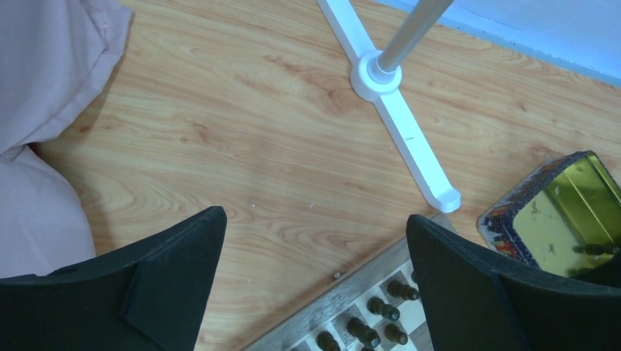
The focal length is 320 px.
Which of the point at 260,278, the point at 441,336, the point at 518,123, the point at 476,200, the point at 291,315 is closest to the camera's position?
the point at 441,336

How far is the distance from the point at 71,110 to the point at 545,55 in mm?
624

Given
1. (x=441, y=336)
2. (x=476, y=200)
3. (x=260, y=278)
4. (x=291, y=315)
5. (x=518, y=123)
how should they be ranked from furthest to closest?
1. (x=518, y=123)
2. (x=476, y=200)
3. (x=260, y=278)
4. (x=291, y=315)
5. (x=441, y=336)

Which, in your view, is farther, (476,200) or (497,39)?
(497,39)

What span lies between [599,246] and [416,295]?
0.318m

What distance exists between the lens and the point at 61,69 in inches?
11.04

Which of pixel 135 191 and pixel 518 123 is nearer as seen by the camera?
pixel 135 191

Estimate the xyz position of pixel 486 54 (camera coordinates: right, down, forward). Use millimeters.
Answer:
(249, -182, 458)

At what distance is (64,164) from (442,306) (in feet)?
1.175

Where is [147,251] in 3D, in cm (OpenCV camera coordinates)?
(-4.9, 2.1, 9.0)

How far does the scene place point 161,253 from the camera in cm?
9.1

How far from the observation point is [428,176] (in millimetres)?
375

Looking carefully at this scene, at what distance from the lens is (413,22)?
28.8 cm

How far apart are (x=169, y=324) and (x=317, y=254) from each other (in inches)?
10.19

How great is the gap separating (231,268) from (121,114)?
199 mm

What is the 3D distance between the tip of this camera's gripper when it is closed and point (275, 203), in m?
0.204

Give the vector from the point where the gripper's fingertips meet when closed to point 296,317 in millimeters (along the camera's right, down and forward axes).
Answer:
(-18, 117, 158)

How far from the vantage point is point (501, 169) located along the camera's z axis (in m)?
0.426

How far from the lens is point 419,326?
0.332 metres

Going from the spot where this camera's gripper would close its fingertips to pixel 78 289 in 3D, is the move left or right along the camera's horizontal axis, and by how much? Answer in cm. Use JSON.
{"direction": "left", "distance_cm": 4.5}

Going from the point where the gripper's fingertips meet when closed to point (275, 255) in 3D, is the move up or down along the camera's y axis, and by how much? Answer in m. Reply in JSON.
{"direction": "down", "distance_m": 0.064}

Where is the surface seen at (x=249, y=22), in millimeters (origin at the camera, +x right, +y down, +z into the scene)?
(-81, -190, 381)

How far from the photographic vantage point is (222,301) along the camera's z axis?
0.318m

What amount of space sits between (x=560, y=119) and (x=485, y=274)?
51.9cm

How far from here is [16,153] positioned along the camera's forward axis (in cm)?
25.5

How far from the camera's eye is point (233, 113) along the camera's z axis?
1.168 feet

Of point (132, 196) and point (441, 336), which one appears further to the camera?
point (132, 196)
